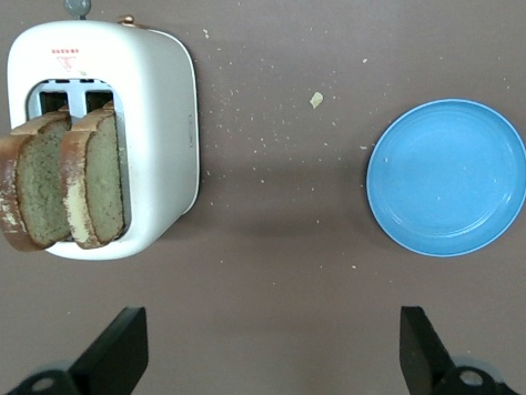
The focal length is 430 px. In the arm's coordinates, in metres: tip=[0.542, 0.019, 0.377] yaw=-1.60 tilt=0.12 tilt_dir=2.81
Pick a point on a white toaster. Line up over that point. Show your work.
White toaster: pixel (155, 139)
Going straight down, the gripper lands at: (305, 139)
Gap right in the image ≈ -0.132 m
Gap up in the image ≈ 0.029 m
Image right, in the arm's axes = (cos(yaw), sin(yaw)) = (cos(-1.60), sin(-1.60)) = (-0.029, -1.000)
Image up, in the arm's axes = (-sin(yaw), cos(yaw)) = (1.000, -0.029)
Move = gap right × image right + gap up × image up = -0.132 × (-0.029, -1.000) + 0.029 × (1.000, -0.029) = (0.033, 0.131) m
Goal = tip + move = (0.542, 0.019) + (0.033, 0.131) = (0.575, 0.150) m
Length of the move = √(0.033² + 0.131²) = 0.135 m
Lined up before moving (within 0.02 m)? 0.135 ≥ 0.02, so no
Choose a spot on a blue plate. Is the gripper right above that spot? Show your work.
Blue plate: pixel (449, 176)
Going straight down, the gripper lands at: (305, 139)
Gap right in the image ≈ 0.181 m
Gap up in the image ≈ -0.048 m
Image right, in the arm's axes = (cos(yaw), sin(yaw)) = (cos(-1.60), sin(-1.60)) = (-0.029, -1.000)
Image up, in the arm's axes = (-sin(yaw), cos(yaw)) = (1.000, -0.029)
Move = gap right × image right + gap up × image up = 0.181 × (-0.029, -1.000) + (-0.048) × (1.000, -0.029) = (-0.053, -0.180) m
Goal = tip + move = (0.542, 0.019) + (-0.053, -0.180) = (0.489, -0.161) m
Length of the move = √((-0.053)² + (-0.180)²) = 0.188 m
Lined up (within 0.02 m)? 0.188 ≥ 0.02, so no
